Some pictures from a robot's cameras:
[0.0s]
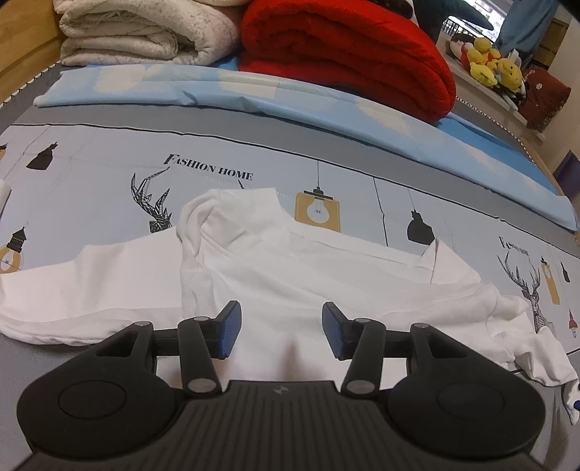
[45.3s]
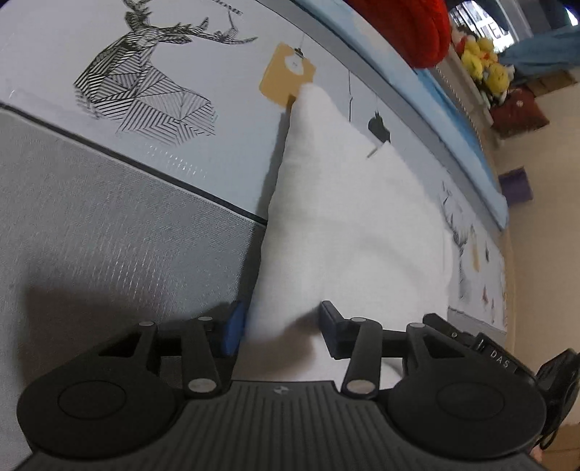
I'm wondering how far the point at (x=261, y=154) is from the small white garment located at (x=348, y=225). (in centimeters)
9.4
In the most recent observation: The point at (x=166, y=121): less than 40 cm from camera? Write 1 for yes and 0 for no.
1
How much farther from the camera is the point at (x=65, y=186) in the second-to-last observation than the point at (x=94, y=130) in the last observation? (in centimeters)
14.4
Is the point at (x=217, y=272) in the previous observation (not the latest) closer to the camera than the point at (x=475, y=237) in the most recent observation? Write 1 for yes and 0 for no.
1
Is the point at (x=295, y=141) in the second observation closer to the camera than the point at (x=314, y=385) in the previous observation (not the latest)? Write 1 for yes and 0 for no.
0
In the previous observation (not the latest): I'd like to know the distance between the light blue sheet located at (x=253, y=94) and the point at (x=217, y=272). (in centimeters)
36.0
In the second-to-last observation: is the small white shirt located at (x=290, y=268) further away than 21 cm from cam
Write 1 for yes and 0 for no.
1
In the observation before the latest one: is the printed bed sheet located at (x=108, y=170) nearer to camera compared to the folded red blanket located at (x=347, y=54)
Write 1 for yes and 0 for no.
1
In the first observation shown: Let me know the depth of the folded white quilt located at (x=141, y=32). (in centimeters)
43.8
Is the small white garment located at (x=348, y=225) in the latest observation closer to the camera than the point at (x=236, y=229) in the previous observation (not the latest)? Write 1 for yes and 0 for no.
1
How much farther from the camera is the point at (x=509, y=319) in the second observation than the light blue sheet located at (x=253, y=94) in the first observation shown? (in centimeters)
35.8
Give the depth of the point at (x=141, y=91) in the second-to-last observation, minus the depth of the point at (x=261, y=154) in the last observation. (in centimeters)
19.8
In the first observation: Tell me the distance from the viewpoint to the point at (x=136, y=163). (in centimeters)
33.2
